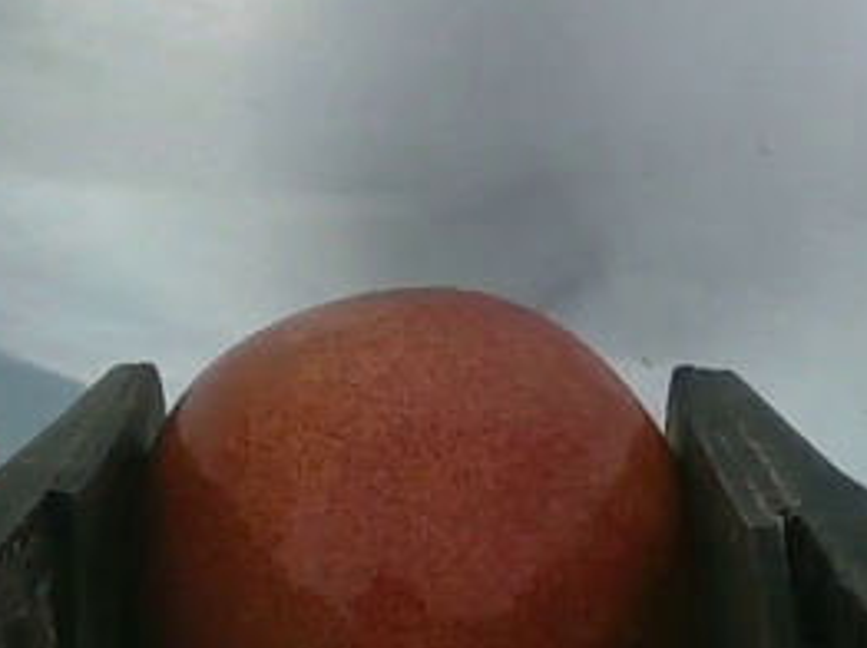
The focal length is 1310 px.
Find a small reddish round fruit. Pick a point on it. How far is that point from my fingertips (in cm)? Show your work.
Where the fingertips would meet: pixel (429, 391), depth ≈ 14.9 cm
Small reddish round fruit: pixel (421, 557), depth ≈ 10.7 cm
Forward = object depth - fingertip depth = 10.7 - 14.9 = -4.2 cm
Right of the fingertips ≈ 0.1 cm
Down from the fingertips ≈ 0.8 cm
Total distance = √(forward² + right² + down²) = √((-4.2)² + 0.1² + 0.8²) = 4.3 cm
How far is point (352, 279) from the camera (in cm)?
18.6
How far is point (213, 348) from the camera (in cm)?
19.7
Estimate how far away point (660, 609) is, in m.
0.113
